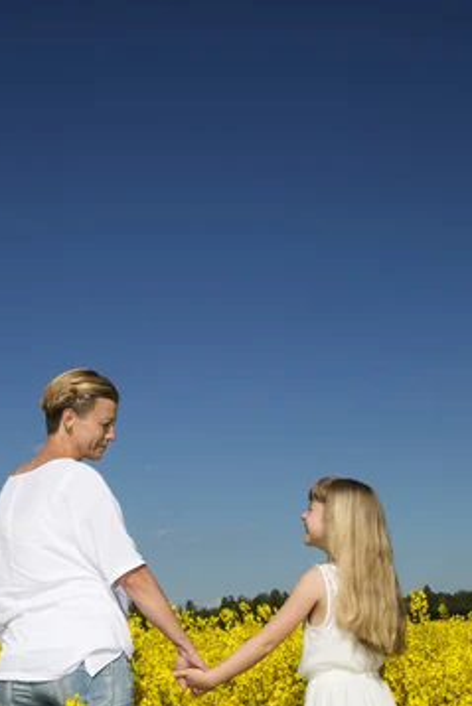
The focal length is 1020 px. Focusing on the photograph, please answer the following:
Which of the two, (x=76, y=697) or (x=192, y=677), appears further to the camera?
(x=192, y=677)

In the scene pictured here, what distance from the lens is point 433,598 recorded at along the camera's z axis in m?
18.6

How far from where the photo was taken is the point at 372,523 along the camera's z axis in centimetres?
460

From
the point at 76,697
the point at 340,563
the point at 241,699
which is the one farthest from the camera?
the point at 241,699

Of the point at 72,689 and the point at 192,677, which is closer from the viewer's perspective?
the point at 72,689

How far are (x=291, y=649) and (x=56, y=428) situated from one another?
4217 mm

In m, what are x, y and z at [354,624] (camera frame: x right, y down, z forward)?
(0.52, 1.19, 4.46)

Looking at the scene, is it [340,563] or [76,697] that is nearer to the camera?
[76,697]

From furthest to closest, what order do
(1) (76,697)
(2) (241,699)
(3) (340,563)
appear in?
(2) (241,699) > (3) (340,563) > (1) (76,697)

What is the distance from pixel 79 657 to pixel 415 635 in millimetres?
6843

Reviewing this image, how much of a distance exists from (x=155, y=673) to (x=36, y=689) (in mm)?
2723

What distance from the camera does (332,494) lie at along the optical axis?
15.2 feet

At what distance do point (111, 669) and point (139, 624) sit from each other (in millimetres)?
6827

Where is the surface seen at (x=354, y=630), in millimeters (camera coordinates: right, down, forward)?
(518, 1222, 4490)

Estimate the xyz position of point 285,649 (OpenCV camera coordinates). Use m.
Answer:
(0.38, 2.29, 7.83)

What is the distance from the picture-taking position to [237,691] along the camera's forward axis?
7.05 meters

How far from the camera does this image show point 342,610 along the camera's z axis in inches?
177

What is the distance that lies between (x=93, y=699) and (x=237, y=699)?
3.29 metres

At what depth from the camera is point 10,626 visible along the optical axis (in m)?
4.07

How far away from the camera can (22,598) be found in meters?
4.07

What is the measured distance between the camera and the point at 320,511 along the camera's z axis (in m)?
4.68

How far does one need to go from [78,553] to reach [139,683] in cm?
268

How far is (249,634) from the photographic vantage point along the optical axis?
9.99 metres
